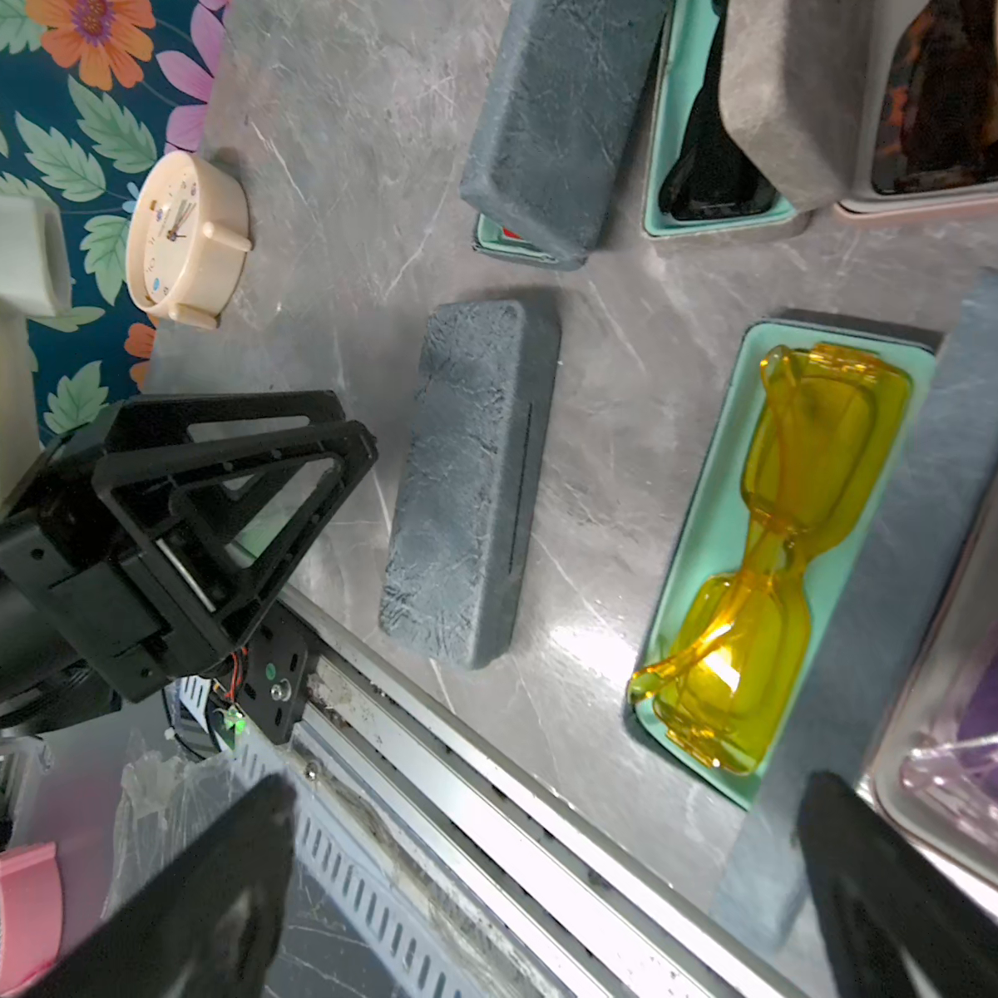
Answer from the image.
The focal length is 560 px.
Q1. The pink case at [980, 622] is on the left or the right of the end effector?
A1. It's right for the pink case at [980, 622].

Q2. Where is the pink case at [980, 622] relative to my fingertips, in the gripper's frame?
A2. Shift 14.3 cm right, 2.6 cm down and 7.9 cm forward.

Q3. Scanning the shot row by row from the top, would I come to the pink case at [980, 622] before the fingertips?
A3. Yes.

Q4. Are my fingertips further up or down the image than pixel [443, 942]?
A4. In the image, the fingertips appear further up.

